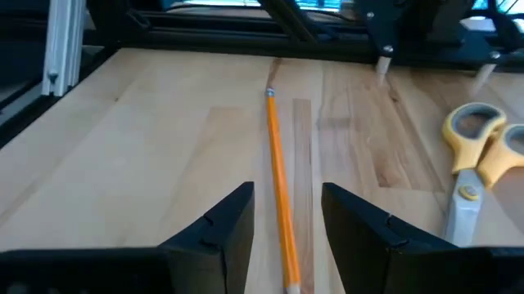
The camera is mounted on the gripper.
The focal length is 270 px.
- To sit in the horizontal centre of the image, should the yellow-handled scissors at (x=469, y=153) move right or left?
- left
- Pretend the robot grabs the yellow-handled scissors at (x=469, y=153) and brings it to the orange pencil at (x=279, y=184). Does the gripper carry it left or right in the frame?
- left
